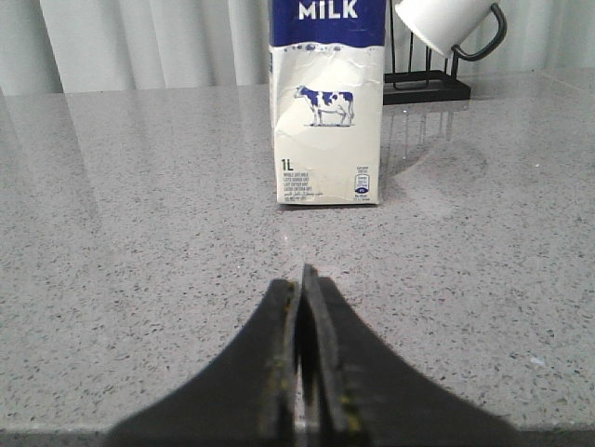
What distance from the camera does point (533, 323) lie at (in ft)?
0.70

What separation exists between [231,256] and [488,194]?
19.5cm

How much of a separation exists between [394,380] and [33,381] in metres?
0.19

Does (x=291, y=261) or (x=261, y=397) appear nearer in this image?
(x=261, y=397)

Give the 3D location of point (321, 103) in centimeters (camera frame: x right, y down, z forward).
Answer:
(1.5, -6.4, 29.6)

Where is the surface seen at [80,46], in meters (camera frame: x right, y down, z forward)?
(-0.342, -0.246, 0.722)

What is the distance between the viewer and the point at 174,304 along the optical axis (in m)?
0.24

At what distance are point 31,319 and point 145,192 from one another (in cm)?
15.6

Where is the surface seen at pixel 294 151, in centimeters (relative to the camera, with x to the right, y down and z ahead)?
(-0.3, -3.5, 31.0)

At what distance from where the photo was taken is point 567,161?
0.39 m

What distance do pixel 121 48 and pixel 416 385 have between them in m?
0.78

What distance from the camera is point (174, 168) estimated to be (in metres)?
0.42

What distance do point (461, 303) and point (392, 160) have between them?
200mm

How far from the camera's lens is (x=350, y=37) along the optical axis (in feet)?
0.91

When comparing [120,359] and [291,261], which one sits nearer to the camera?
[120,359]

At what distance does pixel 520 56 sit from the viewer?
72.5 centimetres

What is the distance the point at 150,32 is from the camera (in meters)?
0.72

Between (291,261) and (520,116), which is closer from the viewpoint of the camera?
(291,261)

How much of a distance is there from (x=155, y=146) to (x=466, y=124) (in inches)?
13.06

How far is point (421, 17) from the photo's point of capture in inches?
20.35

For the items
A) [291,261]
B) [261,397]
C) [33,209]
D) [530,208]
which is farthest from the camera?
[33,209]

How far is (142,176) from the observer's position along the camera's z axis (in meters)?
0.41

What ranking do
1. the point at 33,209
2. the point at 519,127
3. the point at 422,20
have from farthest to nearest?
the point at 422,20 > the point at 519,127 > the point at 33,209
